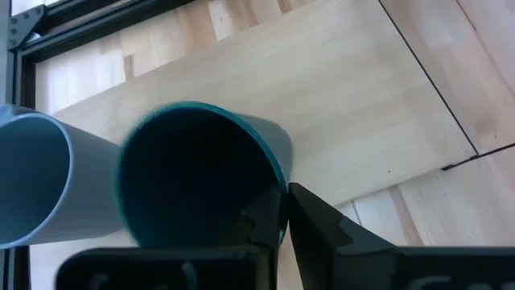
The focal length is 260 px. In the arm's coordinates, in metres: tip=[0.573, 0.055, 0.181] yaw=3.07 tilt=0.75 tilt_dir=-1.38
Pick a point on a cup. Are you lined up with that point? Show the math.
Cup: pixel (197, 177)
Where the gripper would land if lowered vertically: (283, 193)
Error right in the image ≈ -0.062 m
Error up in the image ≈ 0.022 m
Image right, in the arm's axes = (cos(yaw), sin(yaw)) = (cos(3.07), sin(3.07)) = (-0.997, 0.072)
Image up, in the arm's axes = (-sin(yaw), cos(yaw)) = (-0.072, -0.997)
Move = error right × image right + error up × image up = -0.062 × (-0.997, 0.072) + 0.022 × (-0.072, -0.997) = (0.060, -0.026) m
Goal = tip + move = (0.573, 0.055) + (0.060, -0.026) = (0.633, 0.029) m
Distance to move = √(0.060² + (-0.026)²) = 0.065 m
Lined up (within 0.02 m)? 0.065 ≥ 0.02, so no
